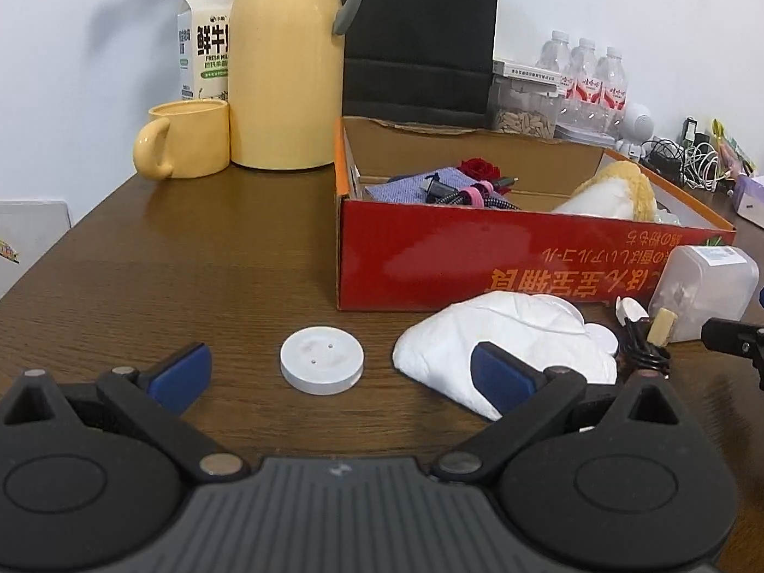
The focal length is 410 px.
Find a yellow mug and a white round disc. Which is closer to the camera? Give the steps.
Yellow mug: pixel (184, 140), depth ≈ 40.9 cm
White round disc: pixel (321, 359), depth ≈ 19.0 cm
Comparison: 19.0 < 40.9
Answer: white round disc
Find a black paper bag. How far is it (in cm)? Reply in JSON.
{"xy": [418, 43], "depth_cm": 52.5}
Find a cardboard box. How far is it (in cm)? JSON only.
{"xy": [403, 258], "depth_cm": 21.5}
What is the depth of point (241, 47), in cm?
40.2
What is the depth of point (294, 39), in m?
0.39
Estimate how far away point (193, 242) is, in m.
0.30
